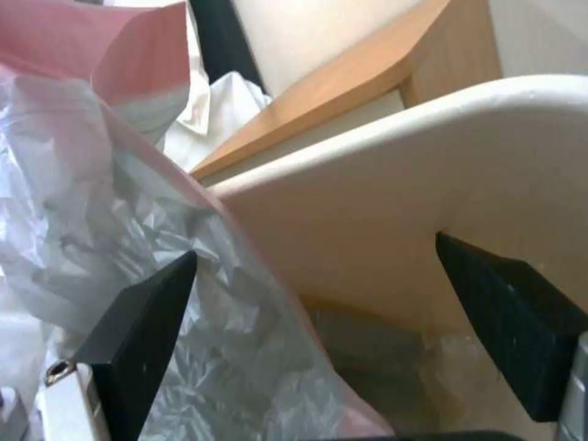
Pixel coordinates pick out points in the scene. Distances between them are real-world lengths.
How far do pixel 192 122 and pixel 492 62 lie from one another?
519 millimetres

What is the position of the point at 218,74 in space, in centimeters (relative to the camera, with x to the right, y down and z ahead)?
(-18.4, -27.3, 73.0)

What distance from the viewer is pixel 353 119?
0.273 metres

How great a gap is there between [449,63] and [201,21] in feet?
1.910

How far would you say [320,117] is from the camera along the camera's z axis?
0.287 meters

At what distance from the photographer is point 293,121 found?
1.002ft

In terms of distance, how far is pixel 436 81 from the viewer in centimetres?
27.9

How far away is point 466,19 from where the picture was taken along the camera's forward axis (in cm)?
37.1

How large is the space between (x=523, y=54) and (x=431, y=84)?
30.2cm

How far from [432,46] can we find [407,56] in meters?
0.062

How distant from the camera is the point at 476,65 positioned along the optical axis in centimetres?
38.5

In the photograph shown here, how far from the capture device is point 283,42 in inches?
26.49

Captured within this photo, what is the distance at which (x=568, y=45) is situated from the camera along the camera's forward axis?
419mm

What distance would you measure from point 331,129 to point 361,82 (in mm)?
49

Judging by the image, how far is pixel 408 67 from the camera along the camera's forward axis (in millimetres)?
239

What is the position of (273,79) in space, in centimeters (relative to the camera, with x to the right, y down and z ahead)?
(-5.2, -26.6, 73.7)

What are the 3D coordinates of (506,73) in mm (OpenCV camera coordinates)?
(337, -179, 471)
